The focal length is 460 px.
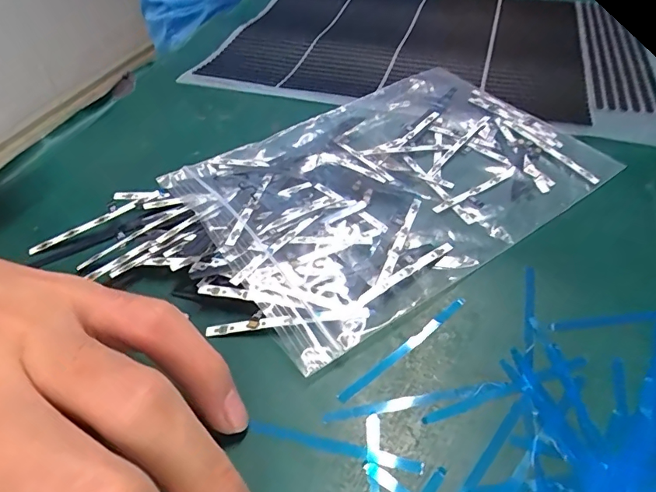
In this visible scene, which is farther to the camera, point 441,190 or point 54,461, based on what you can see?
point 441,190

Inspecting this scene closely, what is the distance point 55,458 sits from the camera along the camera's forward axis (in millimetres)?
88

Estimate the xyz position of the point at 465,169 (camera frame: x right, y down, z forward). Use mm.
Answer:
(70, -39, 232)

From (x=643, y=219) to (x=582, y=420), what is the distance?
113 millimetres

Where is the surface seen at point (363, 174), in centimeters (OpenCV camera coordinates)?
(1.7, -3.5, 22.3)

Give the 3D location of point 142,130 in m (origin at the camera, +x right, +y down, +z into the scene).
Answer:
(-0.111, -0.069, 0.276)

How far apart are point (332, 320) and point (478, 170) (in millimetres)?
118

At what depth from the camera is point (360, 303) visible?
0.554ft

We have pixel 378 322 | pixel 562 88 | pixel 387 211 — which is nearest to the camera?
pixel 378 322

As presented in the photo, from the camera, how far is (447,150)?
0.799 feet

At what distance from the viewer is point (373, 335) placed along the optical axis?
0.16 m

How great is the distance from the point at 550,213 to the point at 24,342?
20.4cm

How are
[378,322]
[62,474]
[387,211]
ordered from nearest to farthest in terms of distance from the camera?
[62,474], [378,322], [387,211]

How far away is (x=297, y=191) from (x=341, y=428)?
109 mm

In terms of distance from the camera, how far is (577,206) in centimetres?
21.1

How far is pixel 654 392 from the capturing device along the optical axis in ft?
0.48

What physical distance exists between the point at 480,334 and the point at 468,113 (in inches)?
6.00

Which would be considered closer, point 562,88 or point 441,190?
point 441,190

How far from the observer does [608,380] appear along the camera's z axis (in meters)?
0.15

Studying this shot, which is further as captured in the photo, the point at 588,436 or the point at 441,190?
the point at 441,190

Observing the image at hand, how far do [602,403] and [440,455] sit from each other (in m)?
0.06

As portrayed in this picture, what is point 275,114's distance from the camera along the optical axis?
0.894 feet

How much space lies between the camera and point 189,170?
22.4 centimetres
